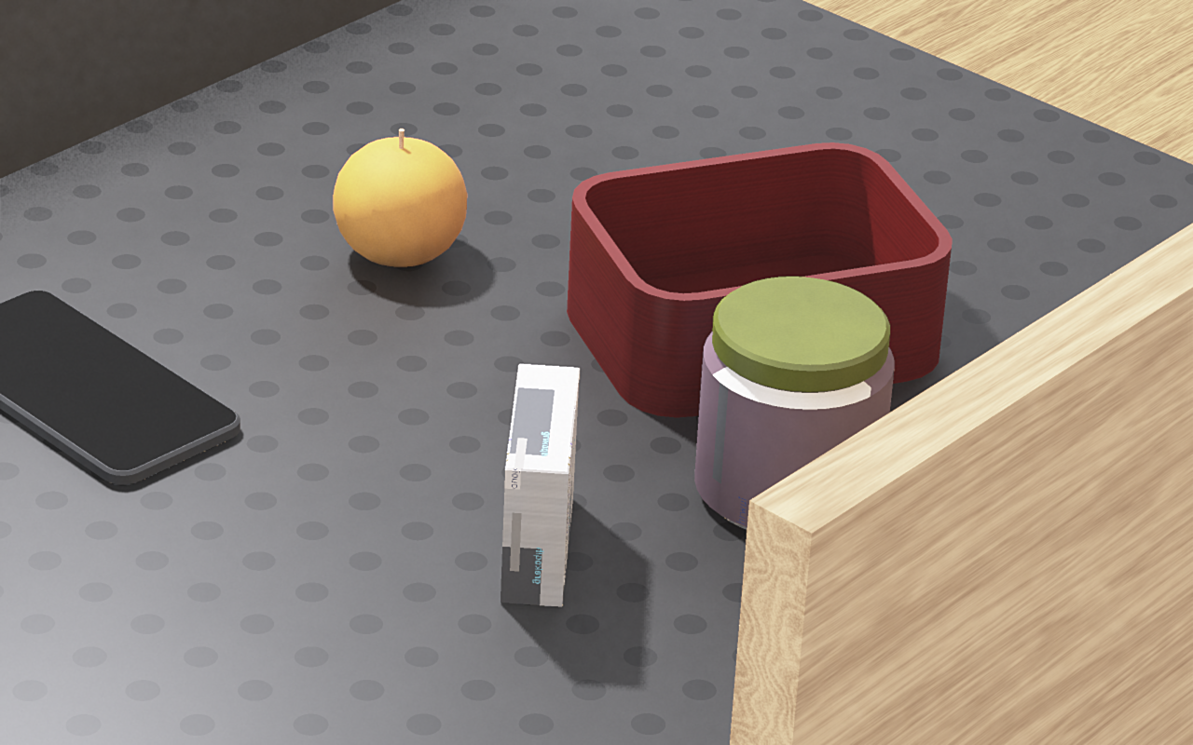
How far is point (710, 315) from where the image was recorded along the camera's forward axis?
1.733 meters

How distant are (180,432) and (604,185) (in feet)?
0.836

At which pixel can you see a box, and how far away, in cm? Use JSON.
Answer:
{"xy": [539, 485], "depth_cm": 159.0}

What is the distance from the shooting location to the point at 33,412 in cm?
172.4

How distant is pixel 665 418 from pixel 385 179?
0.195 meters

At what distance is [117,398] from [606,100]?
0.407 m

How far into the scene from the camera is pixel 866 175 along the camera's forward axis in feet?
6.090

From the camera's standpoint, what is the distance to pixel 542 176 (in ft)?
6.408

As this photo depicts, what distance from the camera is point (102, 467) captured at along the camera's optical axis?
168.9 cm

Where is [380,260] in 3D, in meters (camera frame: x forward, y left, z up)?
(1.848, 0.109, 0.057)

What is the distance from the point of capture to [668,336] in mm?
1736

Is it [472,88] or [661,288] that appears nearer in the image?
[661,288]

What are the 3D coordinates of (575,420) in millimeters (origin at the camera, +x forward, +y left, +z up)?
(1647, 9, -22)

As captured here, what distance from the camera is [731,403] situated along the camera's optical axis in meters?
1.647

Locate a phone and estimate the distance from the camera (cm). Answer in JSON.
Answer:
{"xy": [101, 393], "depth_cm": 174.0}

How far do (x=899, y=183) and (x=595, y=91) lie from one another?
10.43 inches

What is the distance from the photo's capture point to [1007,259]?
6.237ft

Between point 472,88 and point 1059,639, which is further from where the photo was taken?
point 472,88

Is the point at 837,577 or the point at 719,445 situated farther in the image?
the point at 719,445
